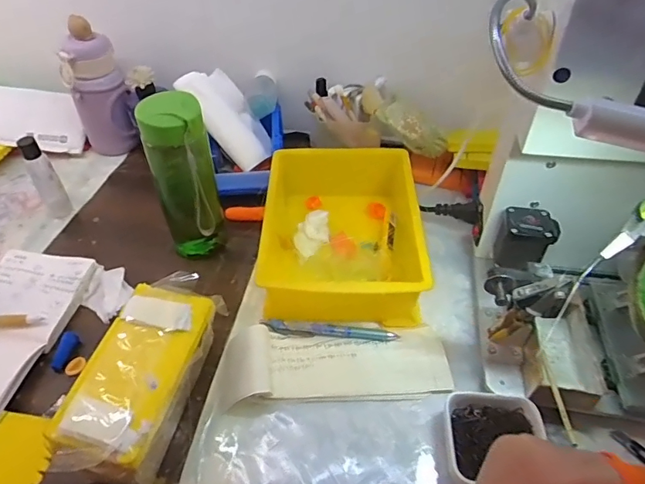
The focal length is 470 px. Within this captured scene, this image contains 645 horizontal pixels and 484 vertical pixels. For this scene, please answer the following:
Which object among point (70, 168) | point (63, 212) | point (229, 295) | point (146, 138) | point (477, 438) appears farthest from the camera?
point (70, 168)

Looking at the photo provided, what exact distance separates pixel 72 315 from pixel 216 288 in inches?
6.72

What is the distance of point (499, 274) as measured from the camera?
15.49 inches

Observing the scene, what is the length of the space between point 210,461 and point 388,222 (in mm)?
352

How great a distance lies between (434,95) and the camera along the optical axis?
0.805 m

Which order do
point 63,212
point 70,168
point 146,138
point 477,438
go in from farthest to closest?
point 70,168
point 63,212
point 146,138
point 477,438

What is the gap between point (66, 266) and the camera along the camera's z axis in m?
0.568

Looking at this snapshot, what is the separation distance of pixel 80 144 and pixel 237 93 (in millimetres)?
287

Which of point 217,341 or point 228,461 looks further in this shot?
point 217,341

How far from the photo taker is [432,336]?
49.5 centimetres

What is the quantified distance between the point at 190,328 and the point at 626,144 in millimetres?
346

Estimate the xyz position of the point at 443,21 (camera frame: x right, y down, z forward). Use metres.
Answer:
(0.176, -0.325, 0.707)

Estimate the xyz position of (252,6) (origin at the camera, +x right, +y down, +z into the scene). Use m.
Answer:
(-0.100, -0.336, 0.669)

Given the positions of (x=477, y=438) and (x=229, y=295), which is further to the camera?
(x=229, y=295)

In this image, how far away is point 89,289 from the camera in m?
0.556

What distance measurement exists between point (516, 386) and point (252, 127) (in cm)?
47.6

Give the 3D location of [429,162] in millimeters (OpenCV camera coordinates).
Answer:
(149, -111, 673)

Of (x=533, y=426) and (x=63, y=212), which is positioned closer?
(x=533, y=426)

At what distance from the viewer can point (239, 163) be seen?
650mm

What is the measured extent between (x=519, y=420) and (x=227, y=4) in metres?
0.645

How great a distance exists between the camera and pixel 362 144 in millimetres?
675

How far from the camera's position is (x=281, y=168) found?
0.619m

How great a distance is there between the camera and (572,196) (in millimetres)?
461
